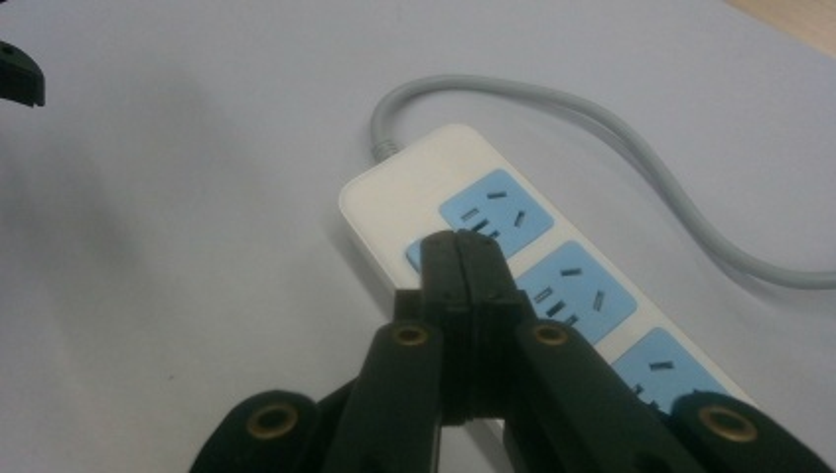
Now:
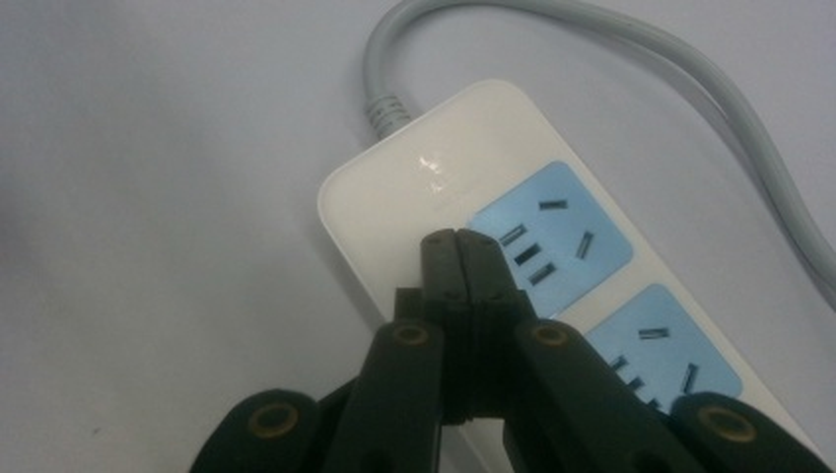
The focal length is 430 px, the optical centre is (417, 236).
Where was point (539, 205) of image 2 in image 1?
[487, 196]
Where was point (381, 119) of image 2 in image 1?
[382, 154]
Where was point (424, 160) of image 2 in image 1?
[410, 172]
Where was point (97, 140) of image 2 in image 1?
[186, 182]
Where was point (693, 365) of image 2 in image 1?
[600, 292]
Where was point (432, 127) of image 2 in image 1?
[415, 153]
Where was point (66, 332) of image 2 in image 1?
[155, 308]
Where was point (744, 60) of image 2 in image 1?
[640, 113]
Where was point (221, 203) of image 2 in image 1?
[270, 219]
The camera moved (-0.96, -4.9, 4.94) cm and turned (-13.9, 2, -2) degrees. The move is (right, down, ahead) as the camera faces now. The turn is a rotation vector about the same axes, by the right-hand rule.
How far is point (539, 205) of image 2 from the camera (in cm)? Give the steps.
Match in image 1: (487, 196)
Lens distortion: small
Without the rotation = (487, 196) rotated by (13.9, -2, 2) degrees = (478, 89)
Parallax in y = 89 - 205 = -116 px
Pixels from centre = 89 - 236 = -147 px
Depth = (focal length · move down - pixels from centre · move ahead) / parallax = (430 · (-4.9) - (-147) · 4.94) / (-116) = (-2107 - (-726.18)) / (-116) = -1380.82 / (-116) = 11.9 cm
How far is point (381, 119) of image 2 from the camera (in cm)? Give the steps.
Match in image 1: (382, 154)
Lens distortion: small
Without the rotation = (382, 154) rotated by (13.9, -2, 2) degrees = (368, 36)
Parallax in y = 36 - 119 = -83 px
Pixels from centre = 36 - 236 = -200 px
Depth = (focal length · move down - pixels from centre · move ahead) / parallax = (430 · (-4.9) - (-200) · 4.94) / (-83) = (-2107 - (-988)) / (-83) = -1119 / (-83) = 13.5 cm
